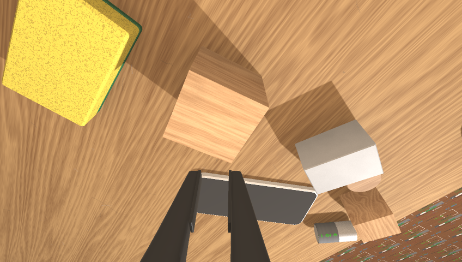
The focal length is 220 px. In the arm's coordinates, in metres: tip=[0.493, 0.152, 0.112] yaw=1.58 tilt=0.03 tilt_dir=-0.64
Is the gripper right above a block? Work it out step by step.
Block: at (217, 106)
Going straight down, the gripper lands at: (220, 127)
Gap right in the picture ~ -0.001 m
Gap up in the picture ~ 0.016 m
Picture right, in the arm's axes = (cos(yaw), sin(yaw)) = (cos(1.58), sin(1.58)) = (-0.009, 1.000)
Picture up, in the arm's axes = (-sin(yaw), cos(yaw)) = (-1.000, -0.009)
Move = gap right * picture right + gap up * picture up = -0.001 * (-0.009, 1.000) + 0.016 * (-1.000, -0.009) = (-0.016, -0.001) m
Target = tip + move = (0.493, 0.152) + (-0.016, -0.001) = (0.477, 0.151) m
Distance to move = sqrt((-0.016)**2 + (-0.001)**2) = 0.016 m
Lined up (within 0.02 m)? 0.016 < 0.02, so yes
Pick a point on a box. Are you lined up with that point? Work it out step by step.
Box: at (339, 157)
Going straight down, the gripper lands at: (220, 127)
Gap right in the picture ~ 0.105 m
Gap up in the picture ~ -0.044 m
Picture right, in the arm's axes = (cos(yaw), sin(yaw)) = (cos(1.58), sin(1.58)) = (-0.009, 1.000)
Picture up, in the arm's axes = (-sin(yaw), cos(yaw)) = (-1.000, -0.009)
Move = gap right * picture right + gap up * picture up = 0.105 * (-0.009, 1.000) + (-0.044) * (-1.000, -0.009) = (0.043, 0.105) m
Target = tip + move = (0.493, 0.152) + (0.043, 0.105) = (0.536, 0.257) m
Distance to move = sqrt(0.043**2 + 0.105**2) = 0.113 m
Lined up (within 0.02 m)? 0.113 >= 0.02, so no
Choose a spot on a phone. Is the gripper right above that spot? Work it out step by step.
Phone: at (262, 197)
Going straight down, the gripper lands at: (220, 127)
Gap right in the picture ~ 0.047 m
Gap up in the picture ~ -0.141 m
Picture right, in the arm's axes = (cos(yaw), sin(yaw)) = (cos(1.58), sin(1.58)) = (-0.009, 1.000)
Picture up, in the arm's axes = (-sin(yaw), cos(yaw)) = (-1.000, -0.009)
Move = gap right * picture right + gap up * picture up = 0.047 * (-0.009, 1.000) + (-0.141) * (-1.000, -0.009) = (0.141, 0.048) m
Target = tip + move = (0.493, 0.152) + (0.141, 0.048) = (0.634, 0.200) m
Distance to move = sqrt(0.141**2 + 0.048**2) = 0.149 m
Lined up (within 0.02 m)? 0.149 >= 0.02, so no
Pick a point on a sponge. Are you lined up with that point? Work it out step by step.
Sponge: at (68, 54)
Going straight down, the gripper lands at: (220, 127)
Gap right in the picture ~ -0.112 m
Gap up in the picture ~ 0.043 m
Picture right, in the arm's axes = (cos(yaw), sin(yaw)) = (cos(1.58), sin(1.58)) = (-0.009, 1.000)
Picture up, in the arm's axes = (-sin(yaw), cos(yaw)) = (-1.000, -0.009)
Move = gap right * picture right + gap up * picture up = -0.112 * (-0.009, 1.000) + 0.043 * (-1.000, -0.009) = (-0.042, -0.112) m
Target = tip + move = (0.493, 0.152) + (-0.042, -0.112) = (0.451, 0.040) m
Distance to move = sqrt((-0.042)**2 + (-0.112)**2) = 0.120 m
Lined up (within 0.02 m)? 0.120 >= 0.02, so no
